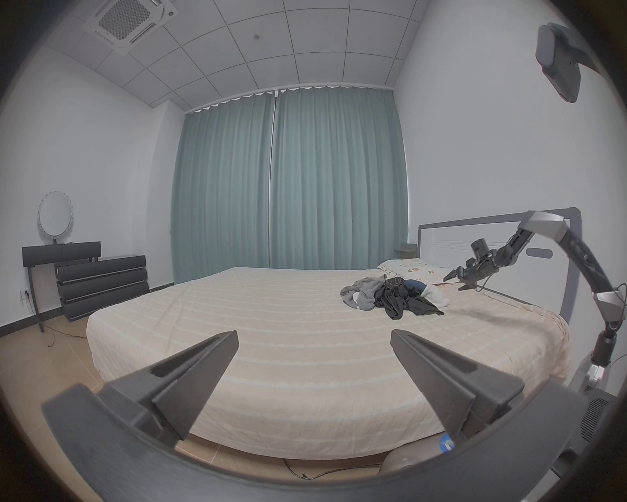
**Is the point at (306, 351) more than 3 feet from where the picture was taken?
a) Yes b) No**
b

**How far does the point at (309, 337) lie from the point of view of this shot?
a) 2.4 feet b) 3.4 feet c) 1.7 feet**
c

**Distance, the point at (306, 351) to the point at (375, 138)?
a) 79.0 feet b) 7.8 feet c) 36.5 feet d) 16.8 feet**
b

